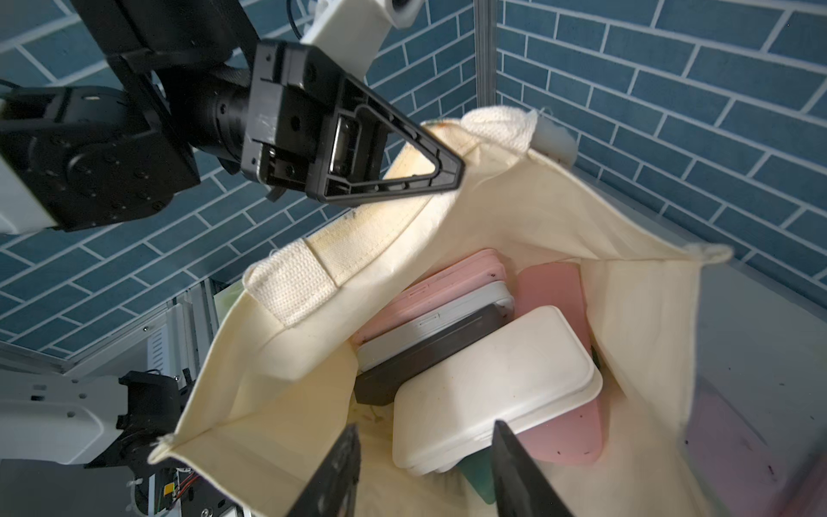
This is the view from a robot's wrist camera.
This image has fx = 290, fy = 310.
The white plastic pencil case seen at column 492, row 375 is located 188 mm from the end effector's fingertips.
